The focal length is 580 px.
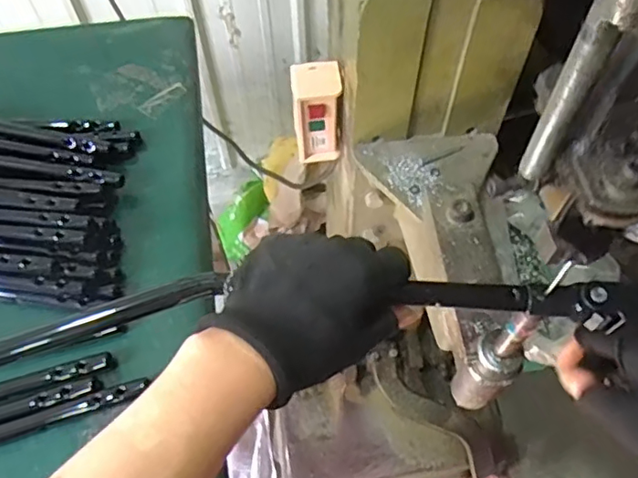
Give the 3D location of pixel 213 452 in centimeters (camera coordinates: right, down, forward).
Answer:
(-4.8, 9.7, 26.3)

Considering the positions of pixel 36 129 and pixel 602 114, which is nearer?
pixel 602 114

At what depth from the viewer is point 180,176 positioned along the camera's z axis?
0.65 meters

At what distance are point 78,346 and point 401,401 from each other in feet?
2.41

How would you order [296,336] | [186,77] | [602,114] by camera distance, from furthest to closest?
[186,77] → [296,336] → [602,114]

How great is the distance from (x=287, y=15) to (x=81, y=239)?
2.598 ft

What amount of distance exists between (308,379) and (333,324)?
0.103 feet

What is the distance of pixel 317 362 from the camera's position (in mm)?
304

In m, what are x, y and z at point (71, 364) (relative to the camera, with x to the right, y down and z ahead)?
(-0.220, 0.112, 0.522)

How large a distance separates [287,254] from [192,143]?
38.7 cm

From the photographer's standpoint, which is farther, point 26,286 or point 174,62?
point 174,62

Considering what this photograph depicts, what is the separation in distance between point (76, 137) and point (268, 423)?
767 mm

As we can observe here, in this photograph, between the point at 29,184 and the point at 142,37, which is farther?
the point at 142,37

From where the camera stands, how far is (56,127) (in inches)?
25.03

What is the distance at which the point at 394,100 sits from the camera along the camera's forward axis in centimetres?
55.2

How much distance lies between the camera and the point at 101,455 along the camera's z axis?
0.25 m

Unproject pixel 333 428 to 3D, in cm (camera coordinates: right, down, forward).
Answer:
(3.0, 38.2, 116.1)

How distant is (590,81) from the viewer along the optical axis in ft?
0.58

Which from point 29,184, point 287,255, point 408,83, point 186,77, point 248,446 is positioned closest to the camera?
point 287,255

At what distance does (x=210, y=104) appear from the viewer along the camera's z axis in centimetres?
133.9

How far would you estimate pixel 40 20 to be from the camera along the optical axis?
3.693ft

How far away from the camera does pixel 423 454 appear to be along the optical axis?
3.764 feet

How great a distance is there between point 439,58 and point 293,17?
2.456 feet
